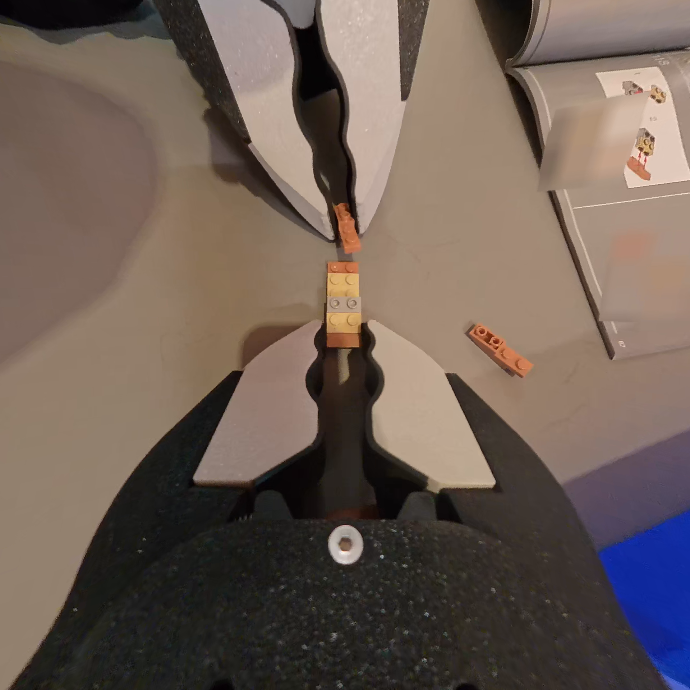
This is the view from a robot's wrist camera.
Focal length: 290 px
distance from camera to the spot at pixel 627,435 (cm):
14
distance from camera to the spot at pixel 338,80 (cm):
11
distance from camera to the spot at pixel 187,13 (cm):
10
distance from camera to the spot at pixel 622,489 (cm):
14
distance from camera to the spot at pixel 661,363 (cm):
15
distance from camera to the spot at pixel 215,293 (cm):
15
